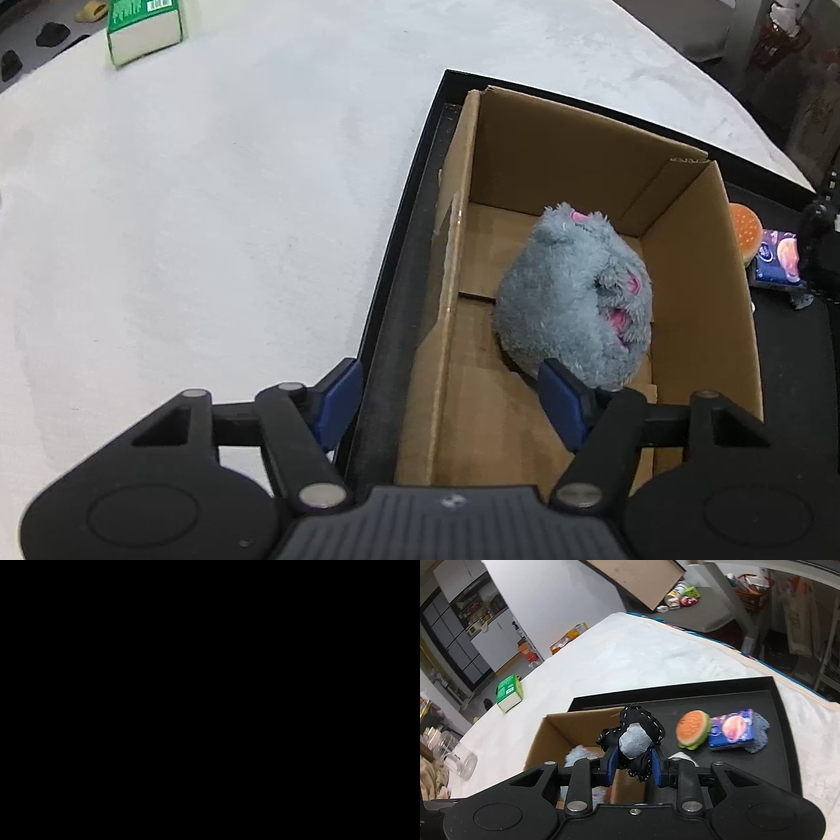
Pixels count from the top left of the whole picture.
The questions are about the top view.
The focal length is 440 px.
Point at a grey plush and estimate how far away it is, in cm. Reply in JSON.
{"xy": [575, 293], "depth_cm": 19.4}
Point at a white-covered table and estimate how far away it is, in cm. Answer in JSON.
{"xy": [251, 193], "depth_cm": 29.0}
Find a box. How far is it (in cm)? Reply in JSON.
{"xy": [681, 198], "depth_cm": 24.3}
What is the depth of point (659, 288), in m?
0.25
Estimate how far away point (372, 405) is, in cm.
22.7
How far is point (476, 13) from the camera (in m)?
0.44
